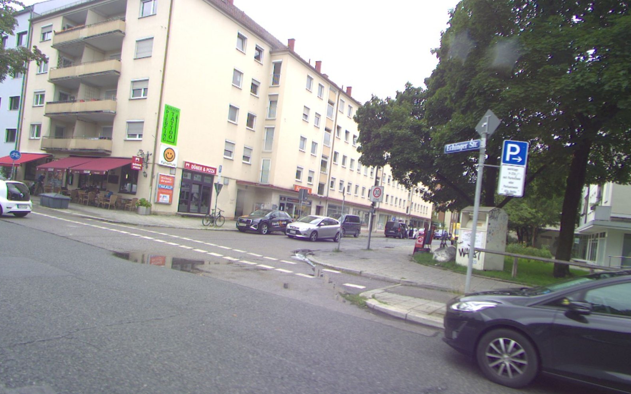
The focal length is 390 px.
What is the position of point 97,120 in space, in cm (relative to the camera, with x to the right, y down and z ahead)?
(-1690, -571, 3125)

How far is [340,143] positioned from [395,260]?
28.9m

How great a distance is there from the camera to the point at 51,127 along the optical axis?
33.4 m

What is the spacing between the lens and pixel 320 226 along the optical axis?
22.6 metres

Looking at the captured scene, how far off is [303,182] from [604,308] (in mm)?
33469

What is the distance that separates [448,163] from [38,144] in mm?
34523

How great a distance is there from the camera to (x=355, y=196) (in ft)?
156

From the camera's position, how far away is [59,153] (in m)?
32.2

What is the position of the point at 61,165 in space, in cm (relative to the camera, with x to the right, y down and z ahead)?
(-1785, -209, 2817)

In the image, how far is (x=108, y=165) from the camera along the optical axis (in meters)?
26.1

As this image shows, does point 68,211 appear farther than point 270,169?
No

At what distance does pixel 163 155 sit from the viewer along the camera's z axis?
84.6ft

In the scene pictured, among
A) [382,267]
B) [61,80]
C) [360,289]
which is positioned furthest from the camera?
[61,80]

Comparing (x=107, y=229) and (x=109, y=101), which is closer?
(x=107, y=229)

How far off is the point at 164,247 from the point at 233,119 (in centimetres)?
2054

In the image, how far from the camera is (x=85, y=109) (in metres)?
29.8

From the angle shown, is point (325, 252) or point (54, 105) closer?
point (325, 252)

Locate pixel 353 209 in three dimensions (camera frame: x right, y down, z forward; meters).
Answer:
(4.69, 1.53, 47.22)

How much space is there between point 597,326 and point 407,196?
63.2 meters

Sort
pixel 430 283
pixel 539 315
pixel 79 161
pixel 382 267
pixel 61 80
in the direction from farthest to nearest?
pixel 61 80 > pixel 79 161 > pixel 382 267 > pixel 430 283 > pixel 539 315

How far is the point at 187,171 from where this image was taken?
91.3ft

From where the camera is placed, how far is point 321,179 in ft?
131

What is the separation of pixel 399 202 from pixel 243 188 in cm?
3540
